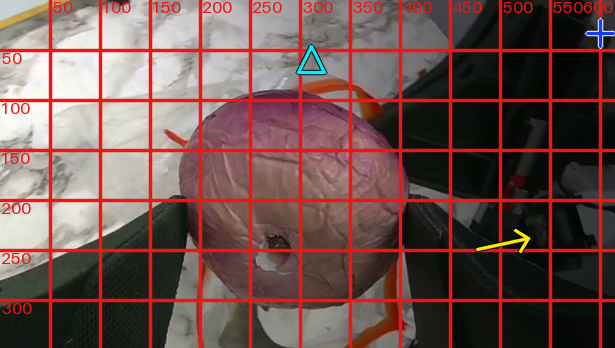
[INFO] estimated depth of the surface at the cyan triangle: 58.7 centimetres
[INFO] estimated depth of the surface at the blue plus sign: 17.3 centimetres
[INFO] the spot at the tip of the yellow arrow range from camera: 57.0 centimetres
